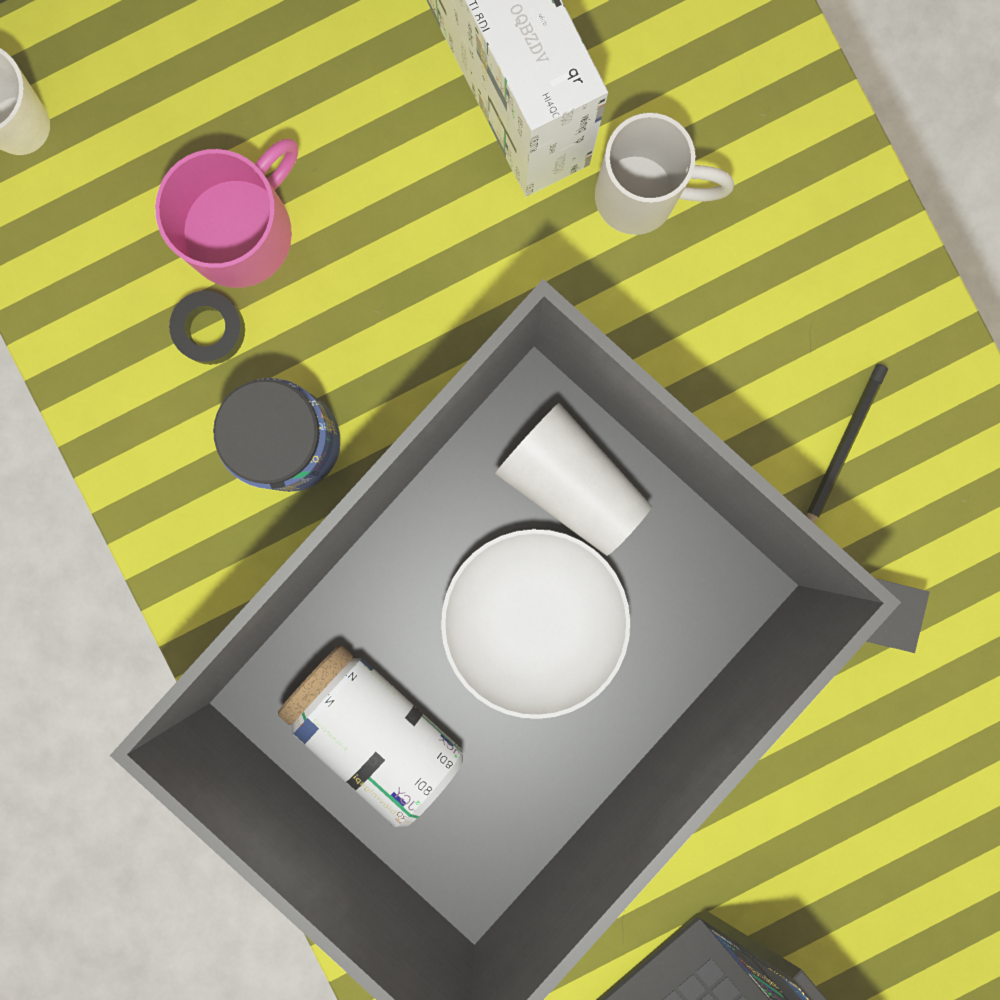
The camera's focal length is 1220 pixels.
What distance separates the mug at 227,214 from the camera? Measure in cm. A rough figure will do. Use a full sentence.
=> The depth of the mug at 227,214 is 98 cm.
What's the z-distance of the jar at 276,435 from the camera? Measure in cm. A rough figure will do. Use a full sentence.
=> The picture puts the jar at 276,435 at a depth of 87 cm.
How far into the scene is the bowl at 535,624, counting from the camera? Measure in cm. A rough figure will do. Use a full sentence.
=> Along the camera's viewing axis, the bowl at 535,624 is 97 cm out.
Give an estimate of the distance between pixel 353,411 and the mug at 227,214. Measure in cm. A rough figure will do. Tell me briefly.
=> Straight-line distance, pixel 353,411 to the mug at 227,214: 19 cm.
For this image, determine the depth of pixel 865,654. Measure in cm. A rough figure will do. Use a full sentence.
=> The camera is separated from pixel 865,654 by 98 cm.
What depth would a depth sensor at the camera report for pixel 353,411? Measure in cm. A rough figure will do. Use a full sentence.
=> The estimated depth of pixel 353,411 from the camera is 98 cm.
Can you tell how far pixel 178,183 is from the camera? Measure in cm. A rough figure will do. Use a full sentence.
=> In camera coordinates, pixel 178,183 has a depth of 93 cm.
